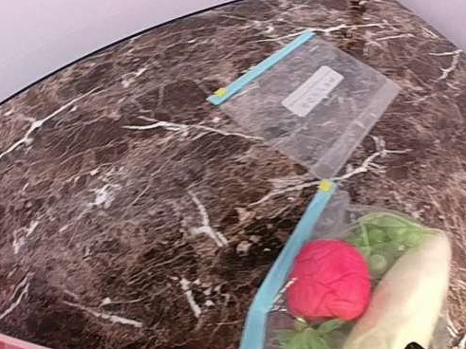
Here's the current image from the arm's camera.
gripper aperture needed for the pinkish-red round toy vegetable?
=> About 61 millimeters
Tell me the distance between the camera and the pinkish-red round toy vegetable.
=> About 222 millimeters
